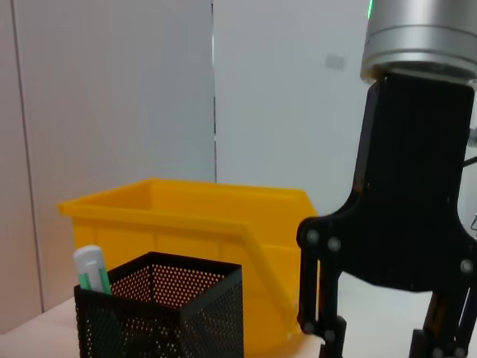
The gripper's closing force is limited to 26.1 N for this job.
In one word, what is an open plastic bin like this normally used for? Storage
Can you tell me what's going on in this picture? A black robot gripper hangs beside a mesh basket and a plastic bin, with pale panels behind them.
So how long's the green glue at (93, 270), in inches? 1.0
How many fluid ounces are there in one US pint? 16 fluid ounces
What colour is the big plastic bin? The big plastic bin is yellow.
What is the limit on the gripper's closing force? 26.1 N
